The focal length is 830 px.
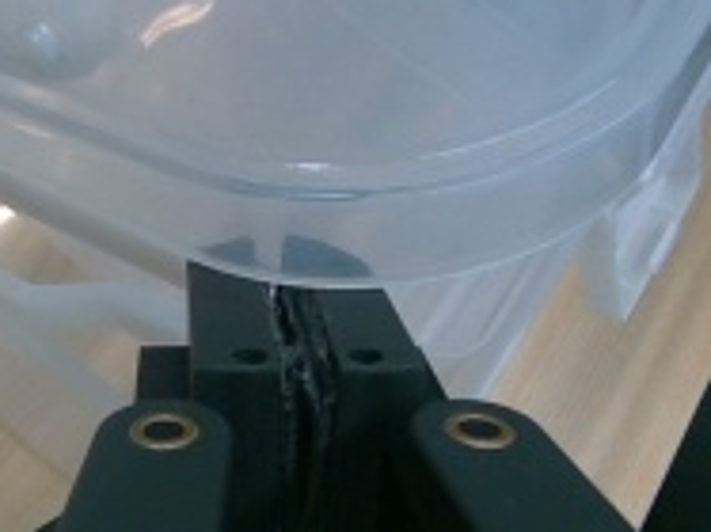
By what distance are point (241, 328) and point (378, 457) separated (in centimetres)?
2.1

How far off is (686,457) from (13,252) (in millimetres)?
267

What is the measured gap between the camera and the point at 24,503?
0.22 meters

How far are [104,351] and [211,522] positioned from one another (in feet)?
0.65

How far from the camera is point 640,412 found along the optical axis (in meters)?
0.31

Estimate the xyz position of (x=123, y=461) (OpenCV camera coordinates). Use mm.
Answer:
(-21, 17, 70)

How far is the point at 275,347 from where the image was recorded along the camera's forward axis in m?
0.09

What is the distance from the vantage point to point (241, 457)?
0.277 feet

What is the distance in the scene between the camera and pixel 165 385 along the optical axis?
0.306 ft

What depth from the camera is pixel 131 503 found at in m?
0.07

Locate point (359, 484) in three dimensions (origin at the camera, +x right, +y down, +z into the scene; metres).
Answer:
(0.000, 0.023, 0.087)

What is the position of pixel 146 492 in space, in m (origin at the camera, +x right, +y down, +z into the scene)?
(-0.018, 0.019, 0.067)

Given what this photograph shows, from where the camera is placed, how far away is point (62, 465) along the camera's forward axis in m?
0.23

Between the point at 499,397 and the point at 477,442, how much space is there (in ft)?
0.72

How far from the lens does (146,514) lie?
0.06m

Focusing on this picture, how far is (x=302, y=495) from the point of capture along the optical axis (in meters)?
0.09

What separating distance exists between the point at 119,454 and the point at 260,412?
18mm
